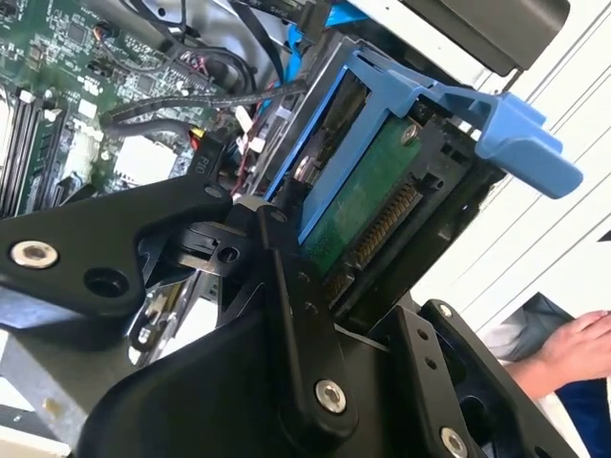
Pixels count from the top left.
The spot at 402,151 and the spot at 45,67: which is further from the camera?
spot at 45,67
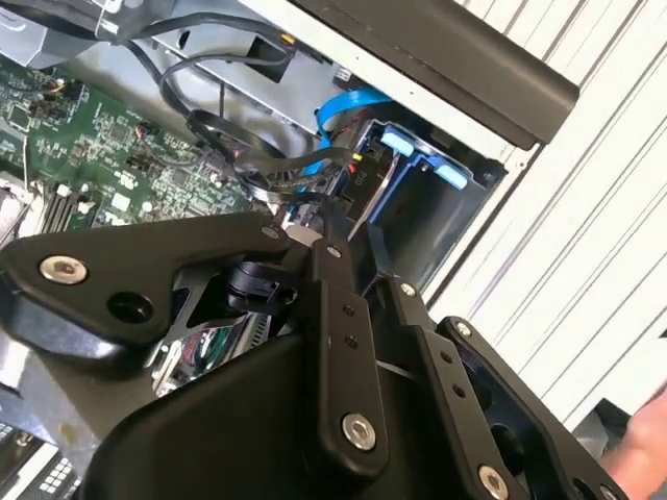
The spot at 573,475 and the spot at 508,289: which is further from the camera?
spot at 508,289
